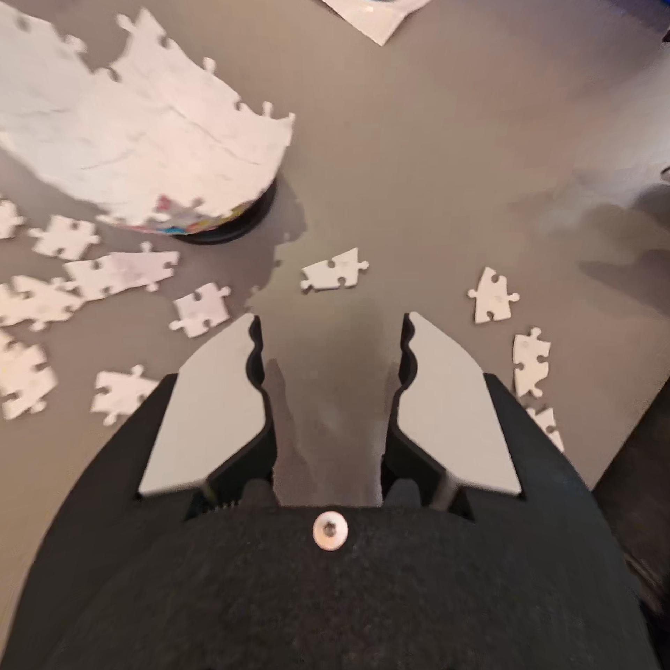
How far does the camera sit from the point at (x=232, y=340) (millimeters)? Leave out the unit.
104
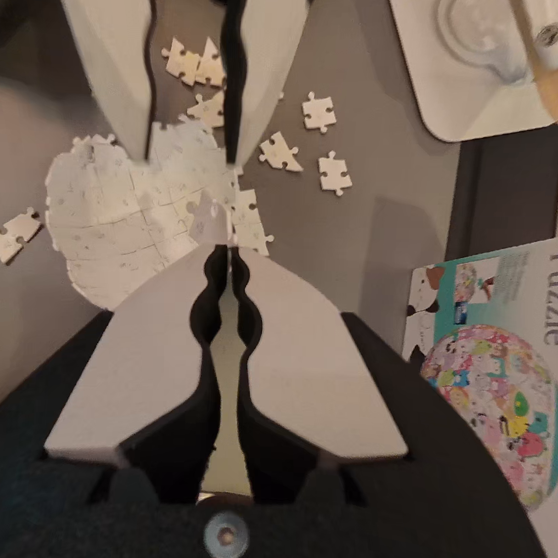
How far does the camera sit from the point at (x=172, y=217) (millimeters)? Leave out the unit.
223
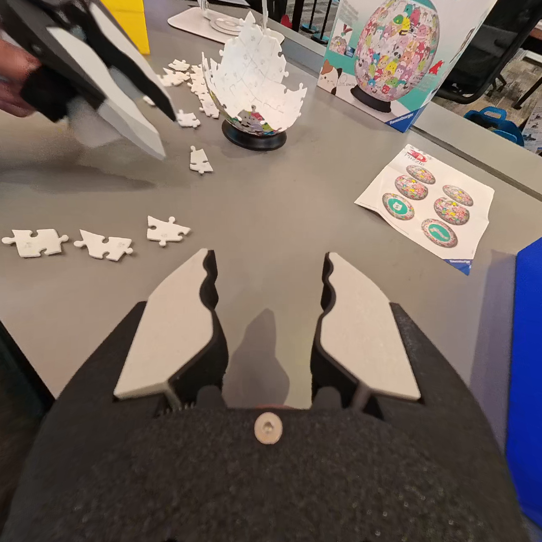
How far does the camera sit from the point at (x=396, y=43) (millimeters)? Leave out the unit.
338
